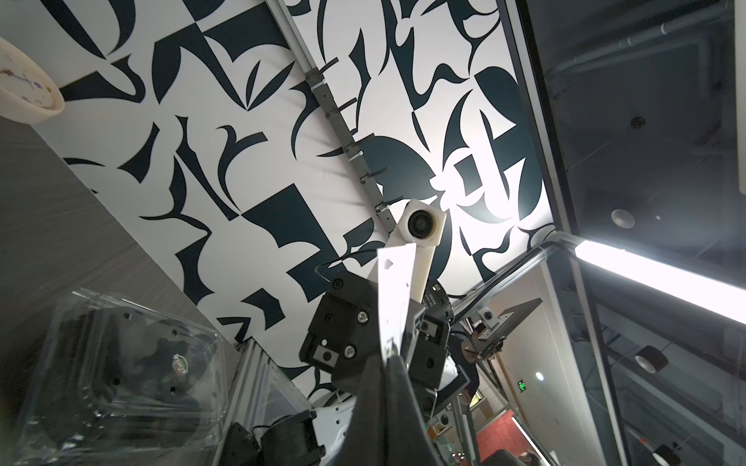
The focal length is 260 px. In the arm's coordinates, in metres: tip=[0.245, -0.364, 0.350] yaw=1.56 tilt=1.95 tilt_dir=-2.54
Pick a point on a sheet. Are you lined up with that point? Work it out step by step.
Sheet: at (394, 298)
Where the gripper would land if lowered vertically: (380, 371)
Gap right in the image ≈ -0.017 m (measured in the arm's xy plane; from this camera angle, the point appears right of the landing spot)
Gap up in the image ≈ -0.002 m
Image right, in the arm's axes = (cos(yaw), sin(yaw)) = (cos(1.56), sin(1.56)) = (0.011, 1.000)
Image up, in the arm's axes = (-sin(yaw), cos(yaw)) = (-1.000, 0.011)
Move = gap right · image right + gap up · image up = -0.017 · (0.011, 1.000) + (-0.002) · (-1.000, 0.011) = (0.002, -0.017) m
Goal = tip + move = (0.245, -0.364) + (0.002, -0.017) = (0.247, -0.381) m
Length of the move = √(0.002² + (-0.017)²) = 0.017 m
Lined up (within 0.02 m)? 0.017 < 0.02, so yes
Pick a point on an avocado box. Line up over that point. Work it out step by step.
Avocado box: at (121, 374)
Where the gripper would land if lowered vertically: (380, 371)
Gap right in the image ≈ -0.106 m
Gap up in the image ≈ 0.184 m
Image right, in the arm's axes = (cos(yaw), sin(yaw)) = (cos(1.56), sin(1.56)) = (0.011, 1.000)
Image up, in the arm's axes = (-sin(yaw), cos(yaw)) = (-1.000, 0.011)
Move = gap right · image right + gap up · image up = -0.106 · (0.011, 1.000) + 0.184 · (-1.000, 0.011) = (-0.185, -0.104) m
Goal = tip + move = (0.245, -0.364) + (-0.185, -0.104) = (0.060, -0.468) m
Length of the move = √((-0.185)² + (-0.104)²) = 0.212 m
Lined up before the move (within 0.02 m)? 0.212 ≥ 0.02, so no
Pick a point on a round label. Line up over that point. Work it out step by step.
Round label: at (181, 364)
Where the gripper would land if lowered vertically: (380, 371)
Gap right in the image ≈ -0.095 m
Gap up in the image ≈ 0.257 m
Image right, in the arm's axes = (cos(yaw), sin(yaw)) = (cos(1.56), sin(1.56)) = (0.011, 1.000)
Image up, in the arm's axes = (-sin(yaw), cos(yaw)) = (-1.000, 0.011)
Move = gap right · image right + gap up · image up = -0.095 · (0.011, 1.000) + 0.257 · (-1.000, 0.011) = (-0.258, -0.092) m
Goal = tip + move = (0.245, -0.364) + (-0.258, -0.092) = (-0.013, -0.456) m
Length of the move = √((-0.258)² + (-0.092)²) = 0.274 m
Lined up before the move (within 0.02 m)? 0.274 ≥ 0.02, so no
